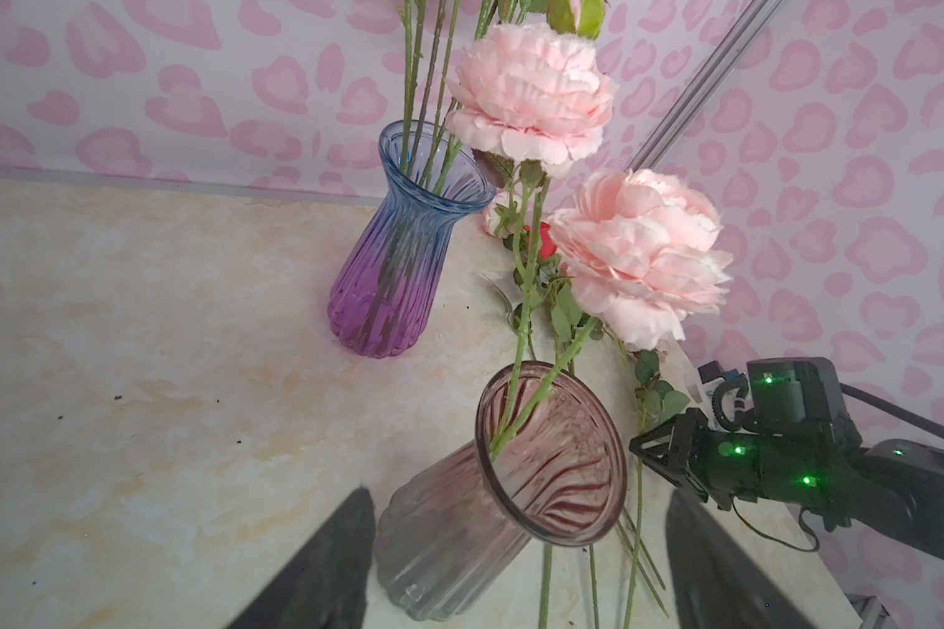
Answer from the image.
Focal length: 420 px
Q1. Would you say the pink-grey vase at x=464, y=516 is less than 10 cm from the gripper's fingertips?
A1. No

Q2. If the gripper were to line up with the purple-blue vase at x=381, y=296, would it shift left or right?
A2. Left

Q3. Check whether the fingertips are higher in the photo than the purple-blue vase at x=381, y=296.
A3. No

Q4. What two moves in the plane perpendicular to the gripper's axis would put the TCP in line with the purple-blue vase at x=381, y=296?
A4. Left by 12.7 cm; down by 11.2 cm

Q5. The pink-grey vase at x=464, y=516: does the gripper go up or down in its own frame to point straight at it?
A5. Down

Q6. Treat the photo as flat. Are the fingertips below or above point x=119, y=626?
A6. Above

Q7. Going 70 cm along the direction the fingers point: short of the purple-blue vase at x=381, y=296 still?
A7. No

